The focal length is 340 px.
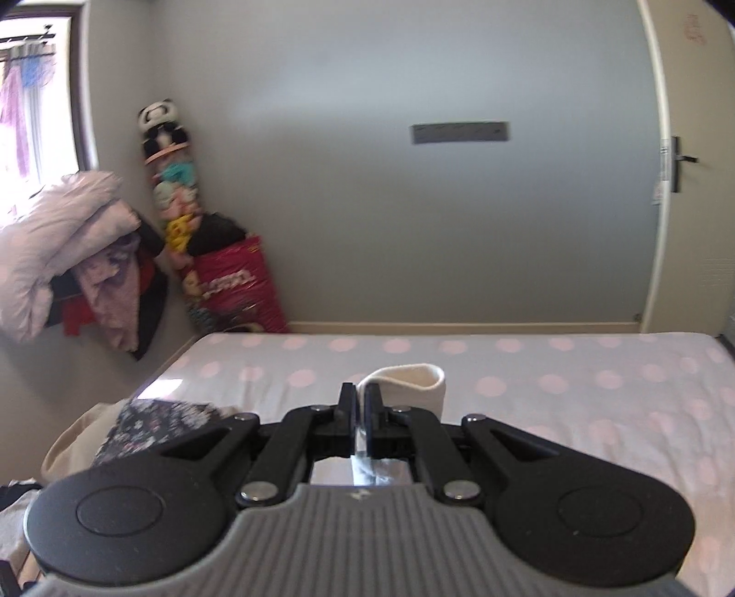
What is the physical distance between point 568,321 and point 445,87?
1.26m

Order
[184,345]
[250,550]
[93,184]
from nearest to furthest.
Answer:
[250,550]
[93,184]
[184,345]

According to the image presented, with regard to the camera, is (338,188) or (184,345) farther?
(184,345)

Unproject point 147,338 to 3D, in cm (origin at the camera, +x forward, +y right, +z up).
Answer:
(157.3, -114.8, -16.1)

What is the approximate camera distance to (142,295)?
145.1cm

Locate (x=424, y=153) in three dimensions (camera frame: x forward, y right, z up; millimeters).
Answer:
(1392, 274, 686)

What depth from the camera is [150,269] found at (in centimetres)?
152.5

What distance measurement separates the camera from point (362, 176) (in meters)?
1.50

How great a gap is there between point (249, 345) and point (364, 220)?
0.86 m

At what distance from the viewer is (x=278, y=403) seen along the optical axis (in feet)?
2.47

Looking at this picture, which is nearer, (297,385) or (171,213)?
(297,385)

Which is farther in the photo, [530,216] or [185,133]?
[185,133]

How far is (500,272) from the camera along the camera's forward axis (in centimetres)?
150.6

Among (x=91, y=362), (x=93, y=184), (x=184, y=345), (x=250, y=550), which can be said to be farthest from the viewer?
(x=184, y=345)

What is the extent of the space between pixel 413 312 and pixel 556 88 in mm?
1305

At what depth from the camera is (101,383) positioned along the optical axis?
4.281ft

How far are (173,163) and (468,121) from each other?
1498 mm

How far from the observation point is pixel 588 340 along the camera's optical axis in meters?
0.78

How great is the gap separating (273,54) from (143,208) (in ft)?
3.48

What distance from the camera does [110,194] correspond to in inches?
43.90

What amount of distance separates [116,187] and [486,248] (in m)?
1.70

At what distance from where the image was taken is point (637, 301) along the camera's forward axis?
52.23 inches

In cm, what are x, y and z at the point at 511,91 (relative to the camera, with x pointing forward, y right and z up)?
(115.8, 64.5, 93.3)
